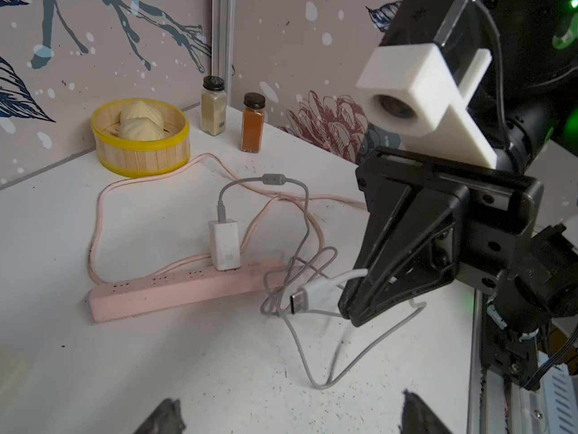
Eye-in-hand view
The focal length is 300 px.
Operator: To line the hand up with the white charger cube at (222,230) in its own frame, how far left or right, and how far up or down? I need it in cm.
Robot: 7.8 centimeters to the left, then 7.6 centimeters down
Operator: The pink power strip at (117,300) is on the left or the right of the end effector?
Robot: Left
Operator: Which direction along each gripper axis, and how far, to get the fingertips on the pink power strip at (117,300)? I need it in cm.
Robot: 18.6 centimeters to the left, then 12.3 centimeters down, then 20.9 centimeters forward
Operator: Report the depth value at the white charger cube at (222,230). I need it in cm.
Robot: 37.8 centimeters
